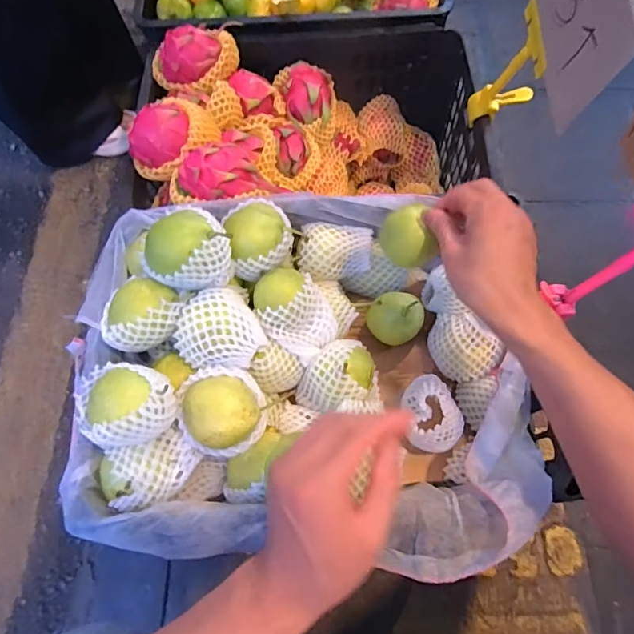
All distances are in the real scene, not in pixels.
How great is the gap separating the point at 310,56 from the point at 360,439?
2.151 feet

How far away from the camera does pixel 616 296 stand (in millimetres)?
743

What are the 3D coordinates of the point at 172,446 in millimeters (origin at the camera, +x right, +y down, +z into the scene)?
(-141, 127, 467)

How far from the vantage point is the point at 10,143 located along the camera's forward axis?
1169 millimetres

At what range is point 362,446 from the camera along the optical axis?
0.279 m

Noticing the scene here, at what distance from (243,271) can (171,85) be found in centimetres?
35.1

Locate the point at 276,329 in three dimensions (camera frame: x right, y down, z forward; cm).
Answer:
(-4.1, 1.2, 48.7)

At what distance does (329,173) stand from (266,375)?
0.386 metres

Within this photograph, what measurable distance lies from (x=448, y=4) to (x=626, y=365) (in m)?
0.657

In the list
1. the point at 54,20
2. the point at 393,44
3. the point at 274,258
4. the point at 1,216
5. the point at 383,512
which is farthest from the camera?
the point at 1,216

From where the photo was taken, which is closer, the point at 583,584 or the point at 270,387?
the point at 270,387

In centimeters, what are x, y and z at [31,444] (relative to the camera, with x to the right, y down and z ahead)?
(-53.0, 23.6, 89.9)

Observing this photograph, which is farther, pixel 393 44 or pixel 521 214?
pixel 393 44

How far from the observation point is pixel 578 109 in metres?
0.405

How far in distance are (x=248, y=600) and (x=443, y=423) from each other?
23.3 centimetres

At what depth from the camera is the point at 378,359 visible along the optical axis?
1.819 ft

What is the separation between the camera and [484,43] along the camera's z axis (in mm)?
1062

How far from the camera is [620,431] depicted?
0.306 m

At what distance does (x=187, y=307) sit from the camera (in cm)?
46.4

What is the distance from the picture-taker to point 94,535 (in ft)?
1.414

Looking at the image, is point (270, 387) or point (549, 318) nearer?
point (549, 318)

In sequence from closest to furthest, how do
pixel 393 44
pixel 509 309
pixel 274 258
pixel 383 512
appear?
pixel 383 512
pixel 509 309
pixel 274 258
pixel 393 44

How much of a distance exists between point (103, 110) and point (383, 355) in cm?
95.8
